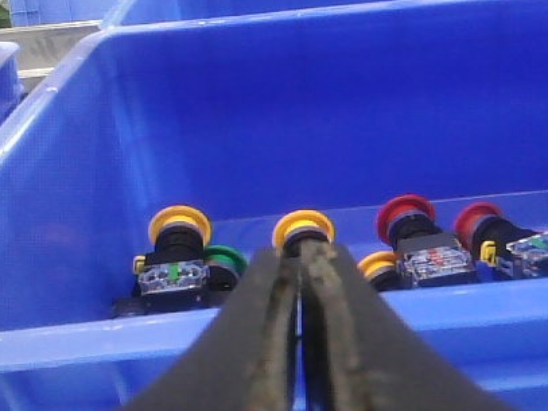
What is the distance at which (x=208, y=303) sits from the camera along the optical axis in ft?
1.26

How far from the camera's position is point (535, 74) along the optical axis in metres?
0.46

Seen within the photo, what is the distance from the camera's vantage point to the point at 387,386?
7.2 cm

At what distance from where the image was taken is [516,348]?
0.615 ft

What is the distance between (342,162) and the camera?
0.50 m

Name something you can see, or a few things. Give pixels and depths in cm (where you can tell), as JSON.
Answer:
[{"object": "red button", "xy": [405, 213], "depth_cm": 40.8}, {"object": "blue box", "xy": [24, 330]}, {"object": "yellow button", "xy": [178, 224], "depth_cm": 40.9}]

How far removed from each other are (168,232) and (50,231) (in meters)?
0.09

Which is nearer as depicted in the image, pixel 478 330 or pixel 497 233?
pixel 478 330

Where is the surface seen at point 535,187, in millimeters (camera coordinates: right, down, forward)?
(204, -14, 511)

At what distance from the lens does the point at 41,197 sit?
32.0 cm

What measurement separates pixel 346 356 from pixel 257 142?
41.4 cm

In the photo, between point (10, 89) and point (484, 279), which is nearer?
point (484, 279)

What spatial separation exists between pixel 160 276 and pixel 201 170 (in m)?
0.14

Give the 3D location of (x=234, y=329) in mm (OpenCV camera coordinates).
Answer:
(-5, 16, 90)

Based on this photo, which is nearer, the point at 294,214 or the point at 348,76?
the point at 294,214

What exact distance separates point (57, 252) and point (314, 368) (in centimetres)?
25.6

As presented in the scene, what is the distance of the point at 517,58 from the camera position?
0.46 m

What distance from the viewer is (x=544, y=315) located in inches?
6.85
